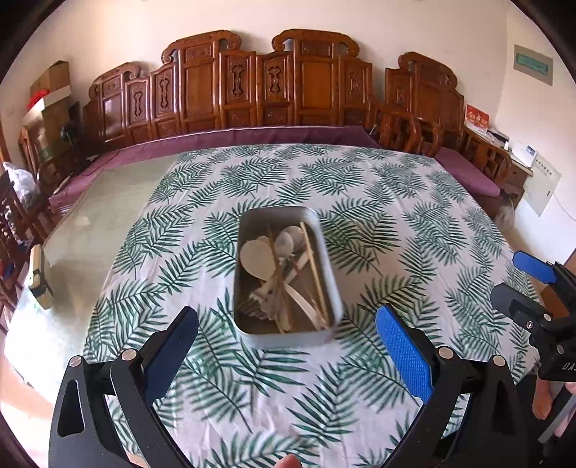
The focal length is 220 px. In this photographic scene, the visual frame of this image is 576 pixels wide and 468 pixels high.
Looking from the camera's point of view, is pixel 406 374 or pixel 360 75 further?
pixel 360 75

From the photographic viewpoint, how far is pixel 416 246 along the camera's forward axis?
14.68 inches

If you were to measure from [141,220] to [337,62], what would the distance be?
1.311 meters

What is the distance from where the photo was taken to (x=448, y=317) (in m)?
0.270

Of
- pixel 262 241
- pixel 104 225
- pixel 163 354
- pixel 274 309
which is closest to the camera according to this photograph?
pixel 163 354

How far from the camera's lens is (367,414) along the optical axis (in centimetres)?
19.0

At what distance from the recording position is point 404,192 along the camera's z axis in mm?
503

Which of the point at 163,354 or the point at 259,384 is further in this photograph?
the point at 259,384

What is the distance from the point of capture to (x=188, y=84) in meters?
0.989

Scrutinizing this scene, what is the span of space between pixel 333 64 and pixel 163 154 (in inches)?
42.95

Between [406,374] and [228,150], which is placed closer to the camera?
[406,374]

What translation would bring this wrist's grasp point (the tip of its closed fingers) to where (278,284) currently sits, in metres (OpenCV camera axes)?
(-0.012, 0.018, 0.163)

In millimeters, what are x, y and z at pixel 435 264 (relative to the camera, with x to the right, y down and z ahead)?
(274, 35, 344)

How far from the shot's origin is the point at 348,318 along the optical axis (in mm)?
281

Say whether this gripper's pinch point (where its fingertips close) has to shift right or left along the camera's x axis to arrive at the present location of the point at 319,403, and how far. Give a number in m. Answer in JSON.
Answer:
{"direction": "right", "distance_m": 0.036}

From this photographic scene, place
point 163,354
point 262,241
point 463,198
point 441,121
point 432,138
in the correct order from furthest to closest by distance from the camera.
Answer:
point 441,121 → point 432,138 → point 463,198 → point 262,241 → point 163,354

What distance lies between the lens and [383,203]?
462 millimetres

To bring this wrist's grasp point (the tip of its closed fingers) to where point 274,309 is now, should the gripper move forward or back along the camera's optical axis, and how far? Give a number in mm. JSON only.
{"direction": "forward", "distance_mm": 139}

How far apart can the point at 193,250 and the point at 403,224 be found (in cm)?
41.1

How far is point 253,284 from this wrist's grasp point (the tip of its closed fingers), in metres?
0.173

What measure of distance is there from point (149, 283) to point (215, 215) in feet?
0.612

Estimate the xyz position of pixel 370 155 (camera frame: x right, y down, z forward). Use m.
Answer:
(0.273, -0.294, 0.647)

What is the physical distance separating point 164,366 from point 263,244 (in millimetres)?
261

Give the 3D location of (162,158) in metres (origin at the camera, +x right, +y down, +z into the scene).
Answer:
(-0.438, -0.304, 0.643)

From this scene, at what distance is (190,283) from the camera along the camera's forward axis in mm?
314

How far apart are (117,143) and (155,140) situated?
34.8 cm

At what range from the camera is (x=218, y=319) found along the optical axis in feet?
0.905
